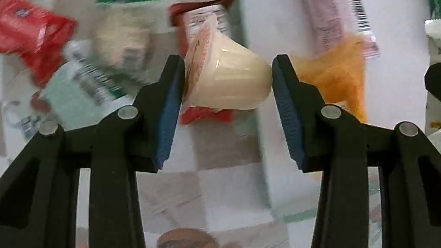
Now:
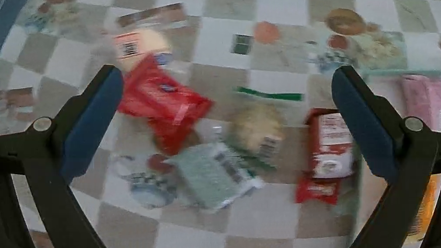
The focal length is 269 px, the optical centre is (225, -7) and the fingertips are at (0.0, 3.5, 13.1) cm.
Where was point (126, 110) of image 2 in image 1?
out of view
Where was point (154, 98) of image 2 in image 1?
[14, 27]
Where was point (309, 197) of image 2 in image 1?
[198, 116]
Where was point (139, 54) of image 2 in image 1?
out of view
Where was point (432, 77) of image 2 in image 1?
out of view
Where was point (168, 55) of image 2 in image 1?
out of view
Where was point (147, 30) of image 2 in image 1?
out of view
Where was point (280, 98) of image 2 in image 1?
[141, 1]
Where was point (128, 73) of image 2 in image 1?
out of view
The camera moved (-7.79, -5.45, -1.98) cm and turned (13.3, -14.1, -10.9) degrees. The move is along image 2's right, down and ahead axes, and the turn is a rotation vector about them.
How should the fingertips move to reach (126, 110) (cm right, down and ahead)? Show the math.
Same point in image 1: out of view, so can't triangulate
Estimated depth ≈ 22.8 cm
Right of the camera ≈ -9.5 cm
Down from the camera ≈ 11.3 cm
From the fingertips = (right, down, depth) - fingertips = (-9.5, 11.3, 22.8) - (0.0, 3.5, 13.1) = (-9.5, 7.8, 9.7) cm
Between the fingers? no
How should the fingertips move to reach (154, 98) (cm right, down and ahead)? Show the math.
Same point in image 1: (14, 27)
Lens distortion: too large to triangulate
Estimated depth ≈ 23.3 cm
Right of the camera ≈ -6.7 cm
Down from the camera ≈ 9.8 cm
From the fingertips = (right, down, depth) - fingertips = (-6.7, 9.8, 23.3) - (0.0, 3.5, 13.1) = (-6.7, 6.3, 10.2) cm
Between the fingers? no
